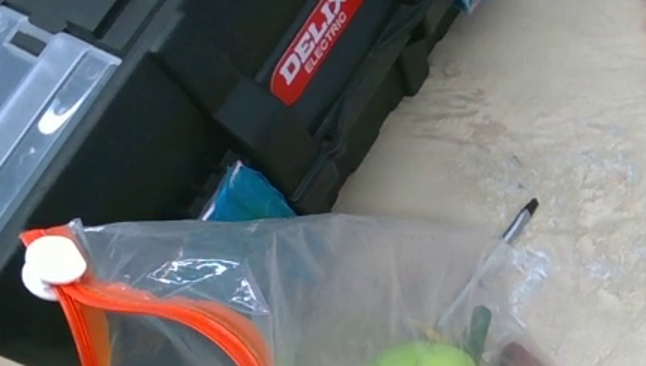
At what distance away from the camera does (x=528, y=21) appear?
0.450m

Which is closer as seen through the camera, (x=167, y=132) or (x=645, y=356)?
(x=167, y=132)

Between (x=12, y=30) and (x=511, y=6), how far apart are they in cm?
32.0

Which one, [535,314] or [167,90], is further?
[535,314]

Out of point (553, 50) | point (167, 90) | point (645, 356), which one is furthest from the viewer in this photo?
point (553, 50)

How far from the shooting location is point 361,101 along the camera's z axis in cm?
34.4

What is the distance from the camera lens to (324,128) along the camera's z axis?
324 millimetres

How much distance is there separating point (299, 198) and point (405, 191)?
0.125 m

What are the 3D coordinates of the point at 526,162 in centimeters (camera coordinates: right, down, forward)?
(12.3, -1.1, 40.6)

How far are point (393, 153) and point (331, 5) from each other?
14.3 cm

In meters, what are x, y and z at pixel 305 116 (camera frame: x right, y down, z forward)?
(-0.009, -0.031, 0.315)

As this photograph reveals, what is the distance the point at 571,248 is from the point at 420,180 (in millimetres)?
99

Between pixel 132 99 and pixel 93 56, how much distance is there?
0.025 meters

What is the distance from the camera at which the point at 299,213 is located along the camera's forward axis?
0.321 meters

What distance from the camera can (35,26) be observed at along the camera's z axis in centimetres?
27.4

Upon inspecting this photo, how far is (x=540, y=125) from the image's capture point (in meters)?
0.415

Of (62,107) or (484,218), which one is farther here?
(484,218)

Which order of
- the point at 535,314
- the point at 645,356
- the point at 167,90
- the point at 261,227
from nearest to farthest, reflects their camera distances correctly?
the point at 167,90 → the point at 261,227 → the point at 645,356 → the point at 535,314

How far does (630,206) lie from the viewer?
0.377 meters

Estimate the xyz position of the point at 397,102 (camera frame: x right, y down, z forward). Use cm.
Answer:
(4.9, -5.2, 44.4)

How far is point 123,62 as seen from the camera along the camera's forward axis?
25.0 cm

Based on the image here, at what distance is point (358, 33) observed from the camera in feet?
1.088

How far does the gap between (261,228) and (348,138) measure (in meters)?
0.101
